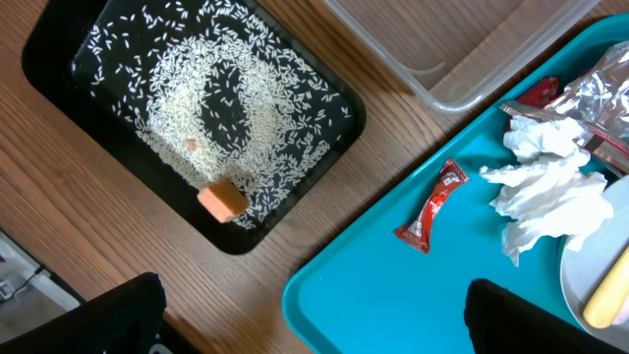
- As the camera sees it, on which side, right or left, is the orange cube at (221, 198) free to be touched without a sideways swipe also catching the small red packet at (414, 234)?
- Left.
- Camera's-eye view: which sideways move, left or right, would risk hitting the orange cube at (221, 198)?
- Left.
